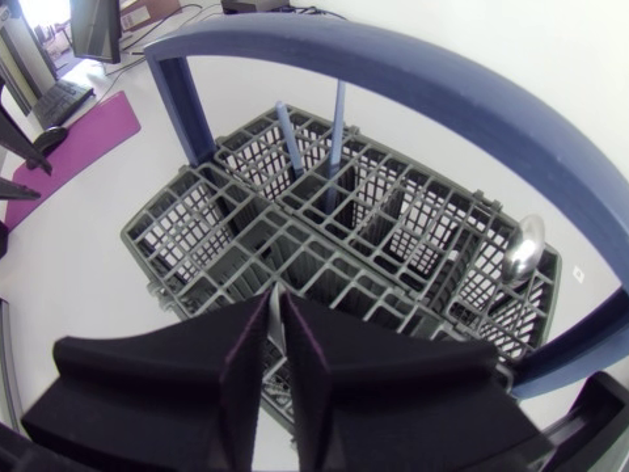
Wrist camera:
> Is it more than 6.2 in from the camera to the spoon @ (x=522, y=249)?
No
> Camera-to-pixel (x=354, y=105) range?
15.6 in
> how far away is pixel (x=385, y=138) from the camera in this shot
13.9 in
> Estimate how far from the lens pixel (x=273, y=232) is.
6.1 in
> What is the direct line distance between pixel (x=354, y=105) and the spoon @ (x=522, y=249)?
13.6 in
